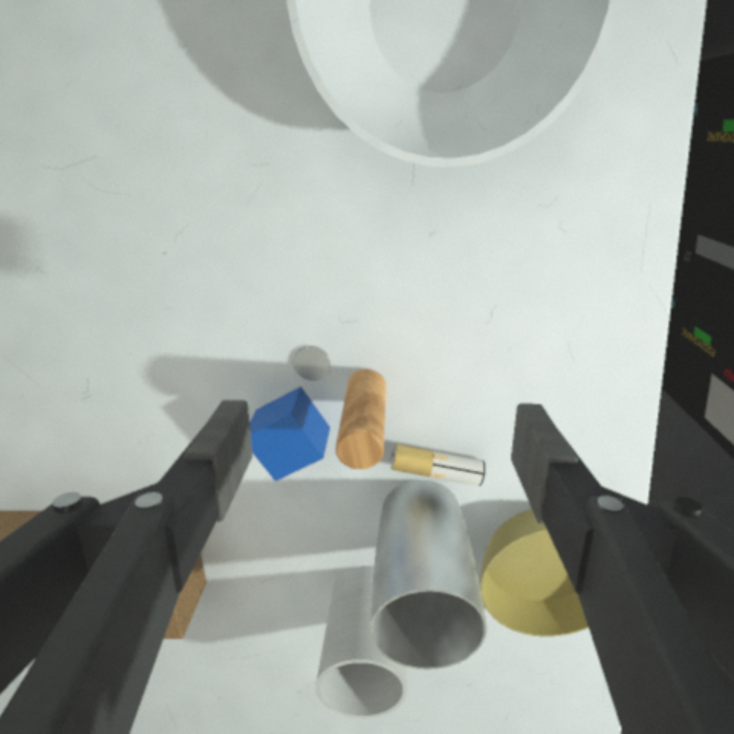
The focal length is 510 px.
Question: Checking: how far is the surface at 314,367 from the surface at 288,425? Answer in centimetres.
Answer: 3

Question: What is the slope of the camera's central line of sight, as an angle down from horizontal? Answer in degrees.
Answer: 65

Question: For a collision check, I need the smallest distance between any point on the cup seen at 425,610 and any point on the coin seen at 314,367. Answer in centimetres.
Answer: 8

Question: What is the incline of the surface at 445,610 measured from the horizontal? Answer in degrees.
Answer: 89

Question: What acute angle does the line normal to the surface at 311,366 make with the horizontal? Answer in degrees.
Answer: 90

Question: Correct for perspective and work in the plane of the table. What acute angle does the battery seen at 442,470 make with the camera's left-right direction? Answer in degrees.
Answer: 11

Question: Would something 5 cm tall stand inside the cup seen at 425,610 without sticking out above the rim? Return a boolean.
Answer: True

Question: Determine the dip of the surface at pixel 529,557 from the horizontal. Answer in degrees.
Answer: 0

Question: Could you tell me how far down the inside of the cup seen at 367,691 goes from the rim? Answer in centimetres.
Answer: 6

